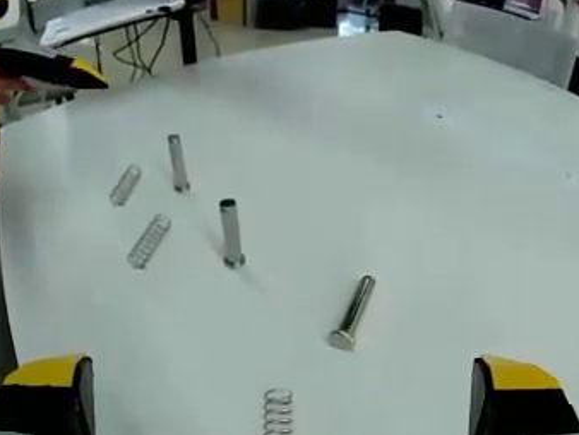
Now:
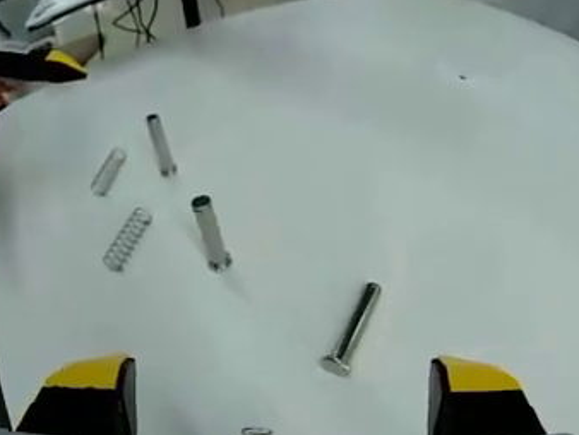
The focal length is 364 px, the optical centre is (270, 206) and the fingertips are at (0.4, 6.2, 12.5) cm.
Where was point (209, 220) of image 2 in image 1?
[232, 221]
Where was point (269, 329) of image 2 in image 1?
[281, 313]
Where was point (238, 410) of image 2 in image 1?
[258, 379]
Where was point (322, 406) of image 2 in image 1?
[330, 375]
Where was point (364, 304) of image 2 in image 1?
[361, 293]
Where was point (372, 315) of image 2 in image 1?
[369, 301]
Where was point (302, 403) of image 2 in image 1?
[312, 373]
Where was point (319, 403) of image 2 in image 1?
[327, 372]
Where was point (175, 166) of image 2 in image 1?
[188, 184]
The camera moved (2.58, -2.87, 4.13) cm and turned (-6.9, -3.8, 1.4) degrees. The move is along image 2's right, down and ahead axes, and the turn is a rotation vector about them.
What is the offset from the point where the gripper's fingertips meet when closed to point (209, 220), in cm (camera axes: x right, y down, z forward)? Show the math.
Match in image 1: (232, 221)
Lens distortion: small
Without the rotation = (232, 221) rotated by (6.9, 3.8, -1.4) degrees = (256, 178)
Parallax in x = 256 - 209 = 47 px
Pixels from centre = 256 - 270 = -14 px
Depth = (focal length * move right - pixels from centre * move ahead) / parallax = (364 * 2.58 - (-14) * 4.13) / 47 = (939.12 - (-57.82)) / 47 = 996.94 / 47 = 21.2 cm
Right of the camera = (x - centre x) * depth / focal length = (209 - 270) * 21.2 / 364 = -3.6 cm
Down from the camera = (y - centre y) * depth / focal length = (220 - 206) * 21.2 / 364 = 0.8 cm
From the fingertips = (right, down, depth) - fingertips = (-3.6, 0.8, 21.2) - (0.4, 6.2, 12.5) = (-4.0, -5.4, 8.7) cm
Is that point where the fingertips would close? no
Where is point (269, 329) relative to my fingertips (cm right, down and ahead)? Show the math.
Match in image 1: (281, 313)
Lens distortion: small
Without the rotation = (281, 313) rotated by (6.9, 3.8, -1.4) degrees = (307, 267)
Parallax in y = 267 - 329 = -62 px
Pixels from centre = 267 - 206 = 61 px
Depth = (focal length * move down - pixels from centre * move ahead) / parallax = (364 * (-2.87) - 61 * 4.13) / (-62) = (-1044.68 - 251.93) / (-62) = -1296.61 / (-62) = 20.9 cm
Right of the camera ~ -0.1 cm
Down from the camera ~ 7.3 cm
From the fingertips = (right, down, depth) - fingertips = (-0.1, 7.3, 20.9) - (0.4, 6.2, 12.5) = (-0.5, 1.1, 8.4) cm
Is that point where the fingertips would close? no
